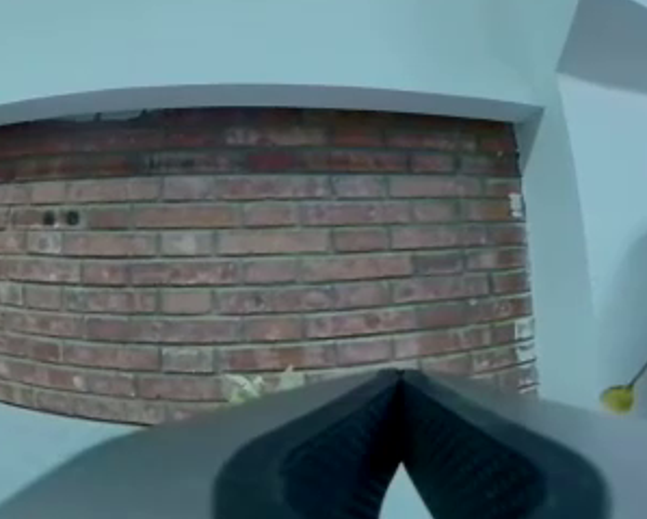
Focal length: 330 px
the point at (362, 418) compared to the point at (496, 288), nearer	The point at (362, 418)
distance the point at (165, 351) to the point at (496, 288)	73.2 centimetres
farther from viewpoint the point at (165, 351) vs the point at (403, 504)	The point at (165, 351)
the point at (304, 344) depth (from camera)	67.7 centimetres
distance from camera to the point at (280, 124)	69.0 centimetres
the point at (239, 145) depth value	68.8 centimetres
